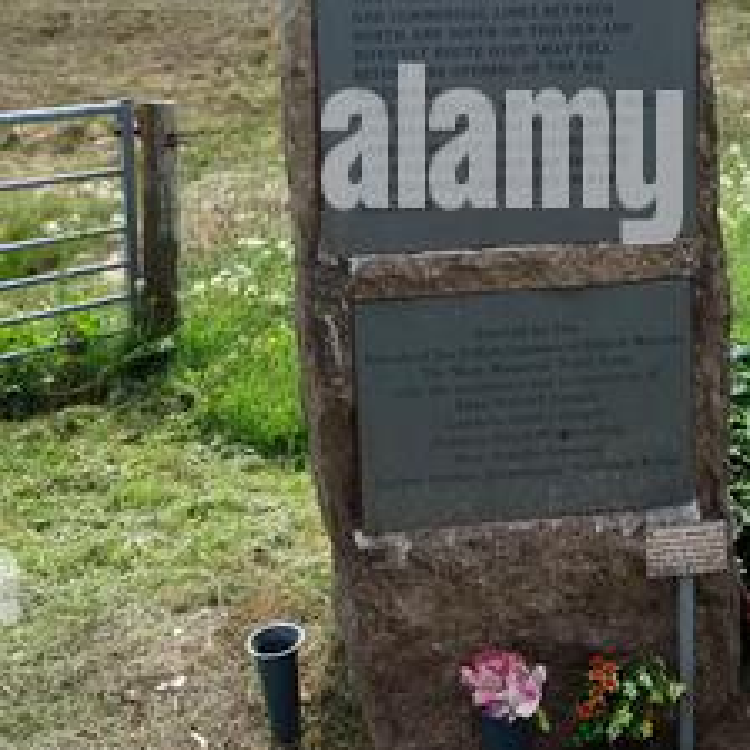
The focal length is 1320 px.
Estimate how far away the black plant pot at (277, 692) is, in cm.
366.0
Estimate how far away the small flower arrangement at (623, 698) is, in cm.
348.2
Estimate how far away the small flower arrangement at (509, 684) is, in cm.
335.7
